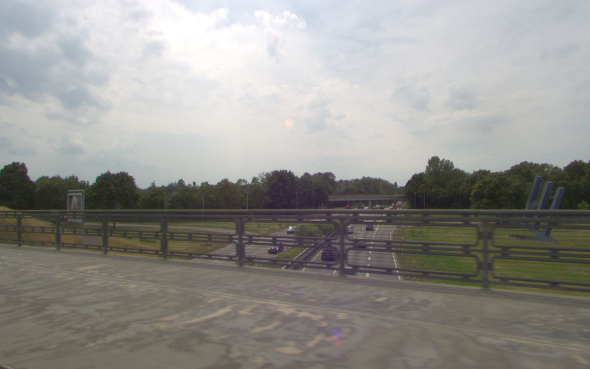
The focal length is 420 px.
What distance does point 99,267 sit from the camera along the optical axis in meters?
8.39

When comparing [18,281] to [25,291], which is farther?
[18,281]

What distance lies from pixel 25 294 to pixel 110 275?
1521 mm

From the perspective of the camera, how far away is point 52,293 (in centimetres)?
622

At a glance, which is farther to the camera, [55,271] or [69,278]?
[55,271]

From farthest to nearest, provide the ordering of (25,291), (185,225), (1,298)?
(185,225) → (25,291) → (1,298)

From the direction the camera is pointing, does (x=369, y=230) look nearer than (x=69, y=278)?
Yes

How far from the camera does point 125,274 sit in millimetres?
7608

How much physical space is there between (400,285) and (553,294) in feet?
44.4

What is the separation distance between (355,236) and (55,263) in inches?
258

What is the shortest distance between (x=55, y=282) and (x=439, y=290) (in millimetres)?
35239

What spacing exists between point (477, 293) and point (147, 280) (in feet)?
117

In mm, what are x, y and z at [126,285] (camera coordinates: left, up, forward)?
(2697, -1552, 6709)

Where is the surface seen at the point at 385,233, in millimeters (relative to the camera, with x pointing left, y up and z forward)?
(-1365, -711, 6224)

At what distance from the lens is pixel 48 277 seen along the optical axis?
743 cm

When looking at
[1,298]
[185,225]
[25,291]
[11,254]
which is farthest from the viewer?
[11,254]

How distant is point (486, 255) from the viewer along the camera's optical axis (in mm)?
5500

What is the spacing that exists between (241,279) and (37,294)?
2972 mm

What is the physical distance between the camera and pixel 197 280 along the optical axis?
6874 mm

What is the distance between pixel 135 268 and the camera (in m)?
8.23

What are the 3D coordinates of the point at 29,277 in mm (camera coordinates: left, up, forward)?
(4682, -1587, 7458)

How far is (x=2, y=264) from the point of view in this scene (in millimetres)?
9031

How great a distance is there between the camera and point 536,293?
121ft
